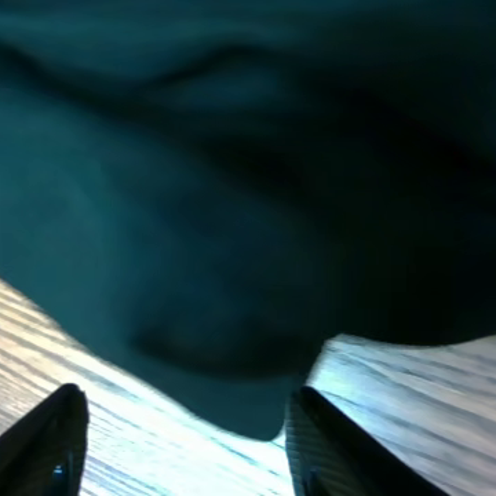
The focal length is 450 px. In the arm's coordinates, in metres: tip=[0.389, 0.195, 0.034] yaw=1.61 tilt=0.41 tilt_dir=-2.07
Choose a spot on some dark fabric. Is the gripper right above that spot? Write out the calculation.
Dark fabric: at (254, 177)
Where the gripper would land: (233, 336)
Error right in the image: about 0.004 m
Error up in the image: about 0.046 m
Image right, in the arm's axes = (cos(yaw), sin(yaw)) = (cos(1.61), sin(1.61)) = (-0.039, 0.999)
Image up, in the arm's axes = (-sin(yaw), cos(yaw)) = (-0.999, -0.039)
Move = error right * image right + error up * image up = 0.004 * (-0.039, 0.999) + 0.046 * (-0.999, -0.039) = (-0.046, 0.002) m
Goal = tip + move = (0.389, 0.195) + (-0.046, 0.002) = (0.343, 0.197) m
Length of the move = sqrt((-0.046)^2 + 0.002^2) = 0.046 m
Lined up (within 0.02 m)? 0.046 >= 0.02, so no
